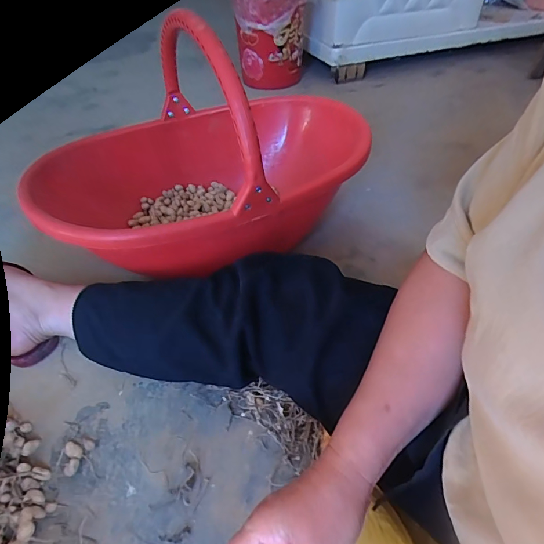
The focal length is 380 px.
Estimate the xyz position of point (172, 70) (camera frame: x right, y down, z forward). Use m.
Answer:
(-0.167, -0.338, 0.633)

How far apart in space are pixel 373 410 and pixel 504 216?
0.17 metres

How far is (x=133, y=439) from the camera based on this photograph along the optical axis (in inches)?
17.79

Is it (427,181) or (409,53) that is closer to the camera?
(427,181)

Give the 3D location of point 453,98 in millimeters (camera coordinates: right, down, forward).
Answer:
(585, -559, 1202)

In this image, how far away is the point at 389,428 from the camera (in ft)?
0.92

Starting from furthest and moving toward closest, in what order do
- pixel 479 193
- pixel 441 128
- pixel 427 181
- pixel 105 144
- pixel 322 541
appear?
pixel 441 128
pixel 427 181
pixel 105 144
pixel 479 193
pixel 322 541

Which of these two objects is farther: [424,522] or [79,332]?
[79,332]

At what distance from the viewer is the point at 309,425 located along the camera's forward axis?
431 mm

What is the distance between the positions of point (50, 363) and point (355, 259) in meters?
0.49

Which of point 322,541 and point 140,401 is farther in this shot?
point 140,401

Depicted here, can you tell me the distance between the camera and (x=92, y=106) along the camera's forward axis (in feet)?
4.11

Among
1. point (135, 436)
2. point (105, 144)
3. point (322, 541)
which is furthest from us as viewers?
point (105, 144)

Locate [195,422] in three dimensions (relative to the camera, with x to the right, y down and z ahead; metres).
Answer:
(-0.094, 0.184, 0.462)

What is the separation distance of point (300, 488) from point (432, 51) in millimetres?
1549

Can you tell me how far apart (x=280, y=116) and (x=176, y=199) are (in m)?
0.26

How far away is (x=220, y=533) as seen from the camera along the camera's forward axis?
1.243 feet

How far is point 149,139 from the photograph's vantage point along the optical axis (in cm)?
69.1

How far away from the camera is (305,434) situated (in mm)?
427

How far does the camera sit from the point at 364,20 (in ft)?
3.88

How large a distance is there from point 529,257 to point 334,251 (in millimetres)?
482

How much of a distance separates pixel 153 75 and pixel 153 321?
2.719ft

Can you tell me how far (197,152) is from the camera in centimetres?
74.3
